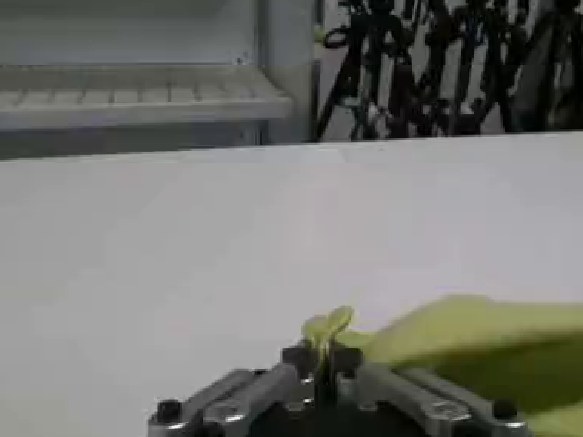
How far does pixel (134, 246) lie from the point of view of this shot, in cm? It's about 40.0 cm away.
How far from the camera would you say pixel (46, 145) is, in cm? About 128.5 cm from the camera.
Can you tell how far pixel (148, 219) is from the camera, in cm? It's about 44.2 cm away.
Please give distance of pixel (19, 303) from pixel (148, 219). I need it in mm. That's roughly 137 mm.
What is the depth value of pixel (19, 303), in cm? Its depth is about 32.8 cm.
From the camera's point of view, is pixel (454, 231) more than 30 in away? no
